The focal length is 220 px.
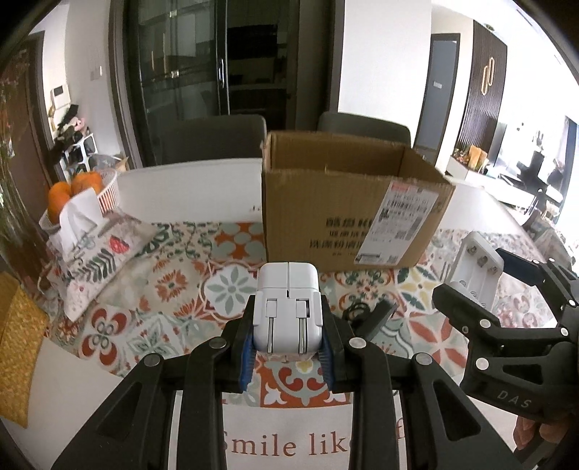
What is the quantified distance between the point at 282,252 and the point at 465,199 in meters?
0.628

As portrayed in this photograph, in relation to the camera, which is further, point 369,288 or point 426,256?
point 426,256

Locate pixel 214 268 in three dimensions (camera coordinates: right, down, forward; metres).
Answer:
(-0.107, 0.034, 0.316)

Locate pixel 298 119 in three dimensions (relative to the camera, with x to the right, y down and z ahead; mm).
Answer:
(84, -931, 1455)

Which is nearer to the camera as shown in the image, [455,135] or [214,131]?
[214,131]

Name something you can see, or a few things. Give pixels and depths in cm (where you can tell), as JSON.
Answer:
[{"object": "black cable", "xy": [356, 310]}, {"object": "charger", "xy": [477, 269], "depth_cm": 13.1}, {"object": "tissue pouch", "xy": [90, 249]}, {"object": "patterned tablecloth", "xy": [188, 282], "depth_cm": 29.8}, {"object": "white table", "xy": [188, 180], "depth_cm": 52.1}, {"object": "white plug adapter", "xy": [288, 307], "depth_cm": 9.1}]

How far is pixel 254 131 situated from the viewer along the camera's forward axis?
0.615 meters

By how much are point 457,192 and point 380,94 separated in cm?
98.6

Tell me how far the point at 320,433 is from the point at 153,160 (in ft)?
6.467

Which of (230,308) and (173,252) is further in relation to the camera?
(173,252)

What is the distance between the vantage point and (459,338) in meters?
0.229

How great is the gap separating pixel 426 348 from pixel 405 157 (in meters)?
0.305

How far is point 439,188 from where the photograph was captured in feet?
0.704

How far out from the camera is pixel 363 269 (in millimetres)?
322

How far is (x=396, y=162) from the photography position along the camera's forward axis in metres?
0.341

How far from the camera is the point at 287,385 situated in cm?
20.5

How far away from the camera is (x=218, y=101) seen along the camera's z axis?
1.234 meters

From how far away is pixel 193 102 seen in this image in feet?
4.043
